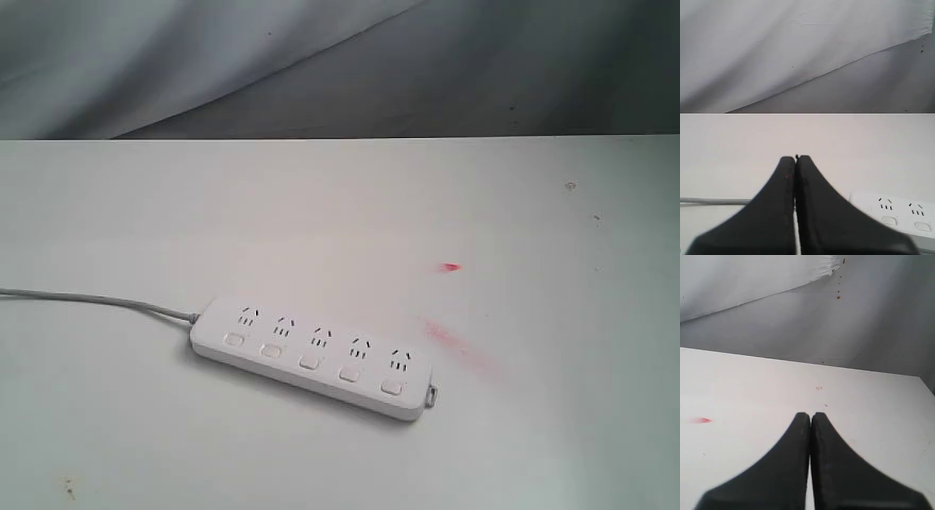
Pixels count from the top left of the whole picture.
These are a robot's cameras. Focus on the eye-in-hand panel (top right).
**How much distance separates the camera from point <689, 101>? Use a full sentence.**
The estimated depth of point <689, 101> from the camera is 796 millimeters.

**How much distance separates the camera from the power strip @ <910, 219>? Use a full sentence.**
The estimated depth of the power strip @ <910, 219> from the camera is 364 millimeters.

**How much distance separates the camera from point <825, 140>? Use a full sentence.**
The estimated depth of point <825, 140> from the camera is 585 millimeters.

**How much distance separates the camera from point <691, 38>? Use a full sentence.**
The estimated depth of point <691, 38> from the camera is 716 millimeters.

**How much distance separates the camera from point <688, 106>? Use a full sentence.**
The estimated depth of point <688, 106> from the camera is 803 millimeters.

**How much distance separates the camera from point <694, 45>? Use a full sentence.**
The estimated depth of point <694, 45> from the camera is 725 millimeters.

